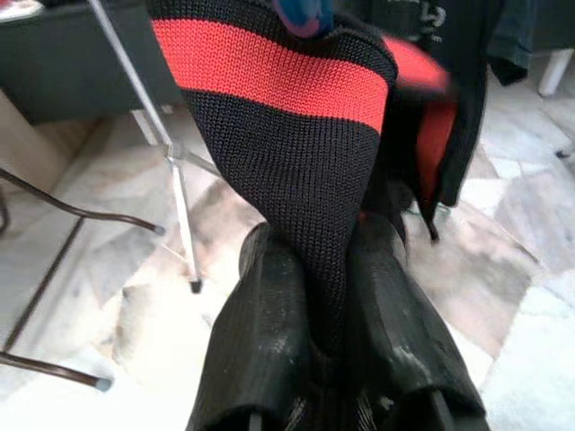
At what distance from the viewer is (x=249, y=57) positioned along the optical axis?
2.78 inches

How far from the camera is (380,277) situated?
0.203 ft

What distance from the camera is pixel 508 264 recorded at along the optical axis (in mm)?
883

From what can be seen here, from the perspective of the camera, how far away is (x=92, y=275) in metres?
1.048

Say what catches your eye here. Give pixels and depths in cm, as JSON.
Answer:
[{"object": "black-and-red knitted garment", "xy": [296, 117], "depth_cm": 7.3}]

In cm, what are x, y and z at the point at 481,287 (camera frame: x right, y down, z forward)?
(44.9, 17.5, 85.5)

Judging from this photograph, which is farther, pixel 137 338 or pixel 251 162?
pixel 137 338

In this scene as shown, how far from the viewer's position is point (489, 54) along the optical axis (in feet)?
1.768

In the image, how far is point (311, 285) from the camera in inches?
2.65

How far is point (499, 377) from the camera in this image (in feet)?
2.382

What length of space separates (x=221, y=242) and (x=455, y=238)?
0.645 meters

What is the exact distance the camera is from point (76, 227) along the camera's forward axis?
1.006 metres

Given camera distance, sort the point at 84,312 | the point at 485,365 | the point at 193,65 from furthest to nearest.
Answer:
the point at 84,312
the point at 485,365
the point at 193,65

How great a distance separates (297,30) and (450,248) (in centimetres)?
96.7

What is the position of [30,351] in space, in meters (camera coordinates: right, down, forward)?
(-0.653, 0.346, 0.905)

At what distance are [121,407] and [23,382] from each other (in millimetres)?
273

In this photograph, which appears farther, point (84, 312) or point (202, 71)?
point (84, 312)
